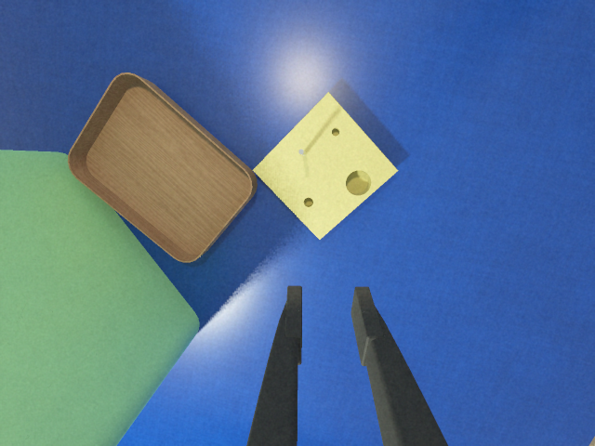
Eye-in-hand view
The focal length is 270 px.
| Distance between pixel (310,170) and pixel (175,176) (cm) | 16.6 |
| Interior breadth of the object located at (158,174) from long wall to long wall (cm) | 13.7 |
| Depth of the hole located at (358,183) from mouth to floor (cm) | 1.9 |
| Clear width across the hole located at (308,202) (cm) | 1.1 |
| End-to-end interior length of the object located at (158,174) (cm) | 18.6 |
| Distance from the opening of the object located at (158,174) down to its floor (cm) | 2.3 |
